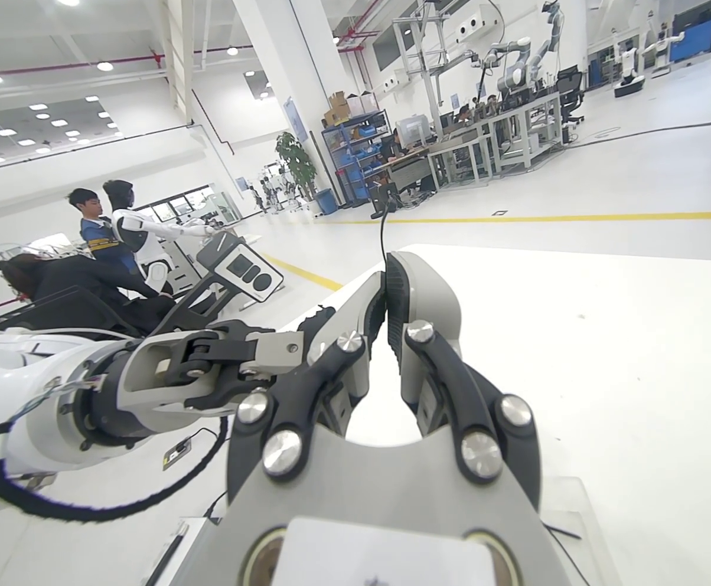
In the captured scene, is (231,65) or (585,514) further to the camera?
(231,65)

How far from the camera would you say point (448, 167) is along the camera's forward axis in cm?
407.5

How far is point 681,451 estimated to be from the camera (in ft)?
0.640

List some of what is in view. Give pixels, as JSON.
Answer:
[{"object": "zip tie", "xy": [382, 235]}]

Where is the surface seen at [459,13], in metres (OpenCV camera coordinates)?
(2.039, -5.509, 4.444)

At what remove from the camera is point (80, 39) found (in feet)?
15.773

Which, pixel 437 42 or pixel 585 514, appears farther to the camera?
pixel 437 42

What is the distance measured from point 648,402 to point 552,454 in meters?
0.106

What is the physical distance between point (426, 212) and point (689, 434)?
3.552m

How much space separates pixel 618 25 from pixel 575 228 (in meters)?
5.426

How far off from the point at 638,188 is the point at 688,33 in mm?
5142

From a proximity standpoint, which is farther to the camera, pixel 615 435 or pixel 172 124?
pixel 172 124

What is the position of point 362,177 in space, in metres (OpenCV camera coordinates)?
(0.159, -2.124, 4.629)

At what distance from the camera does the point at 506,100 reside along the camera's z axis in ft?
10.880

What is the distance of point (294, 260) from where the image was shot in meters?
3.683

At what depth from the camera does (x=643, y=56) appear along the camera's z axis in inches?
151.82

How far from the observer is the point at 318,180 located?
5.340 metres

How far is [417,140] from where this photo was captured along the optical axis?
4.120 metres
